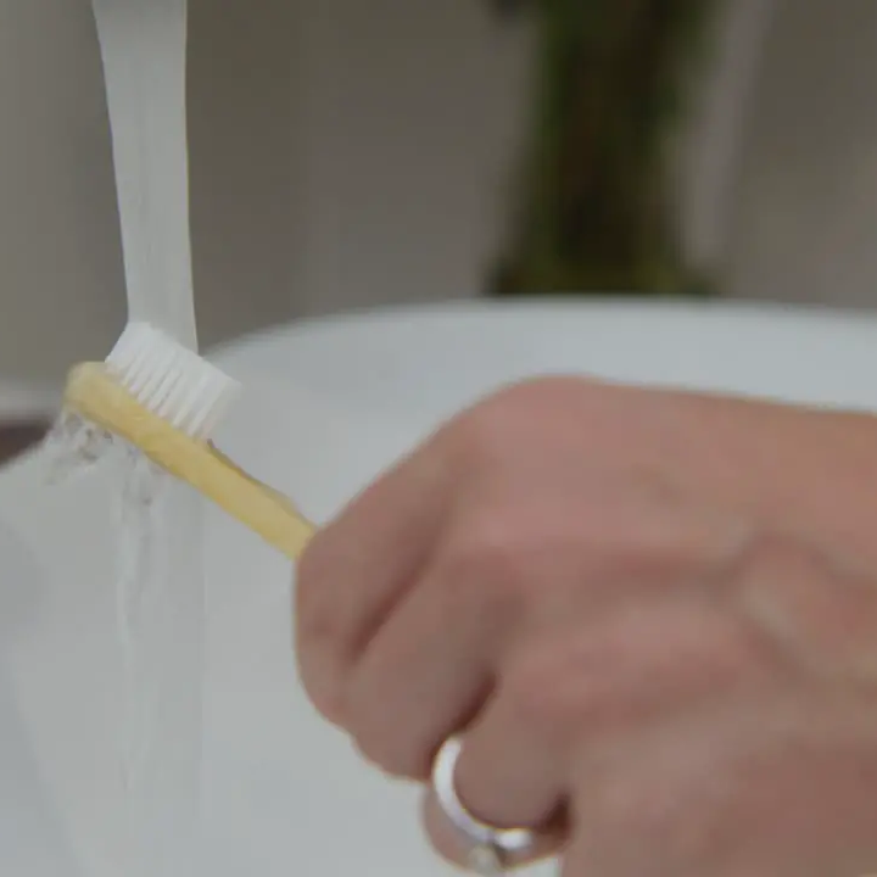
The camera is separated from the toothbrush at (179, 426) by 15.0 inches.
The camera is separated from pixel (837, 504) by 12.5 inches.
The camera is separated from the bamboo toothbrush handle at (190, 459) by 14.8 inches.
